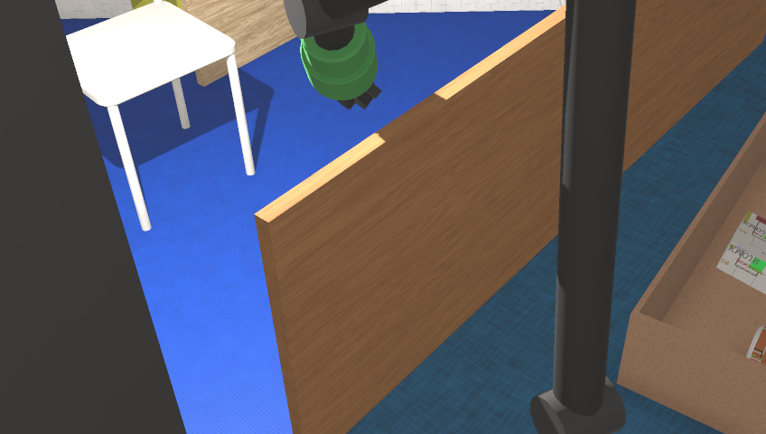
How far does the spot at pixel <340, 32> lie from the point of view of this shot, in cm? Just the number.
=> 85.6
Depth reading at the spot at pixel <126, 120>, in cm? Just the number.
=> 303.5
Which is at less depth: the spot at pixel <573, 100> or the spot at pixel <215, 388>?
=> spot at pixel <573, 100>
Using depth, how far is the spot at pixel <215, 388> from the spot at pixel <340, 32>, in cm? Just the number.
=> 142.6
